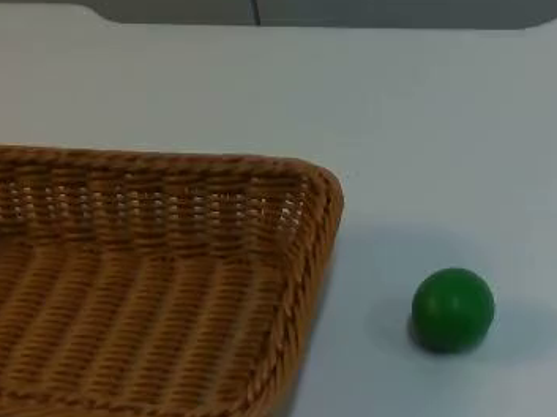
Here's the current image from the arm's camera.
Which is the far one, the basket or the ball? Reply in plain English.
the basket
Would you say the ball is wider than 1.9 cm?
Yes.
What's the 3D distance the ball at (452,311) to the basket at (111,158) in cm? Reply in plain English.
Looks like 23 cm.
